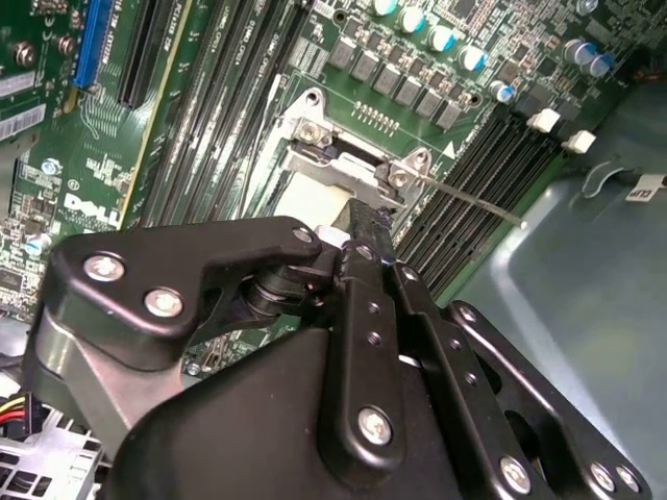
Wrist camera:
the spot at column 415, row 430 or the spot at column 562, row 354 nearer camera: The spot at column 415, row 430.
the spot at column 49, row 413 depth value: 26.4 centimetres.
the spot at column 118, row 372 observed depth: 6.5 centimetres.
